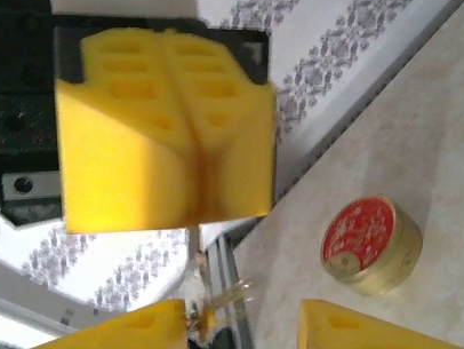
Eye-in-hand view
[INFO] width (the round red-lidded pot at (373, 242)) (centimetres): 9
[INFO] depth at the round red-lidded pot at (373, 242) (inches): 17
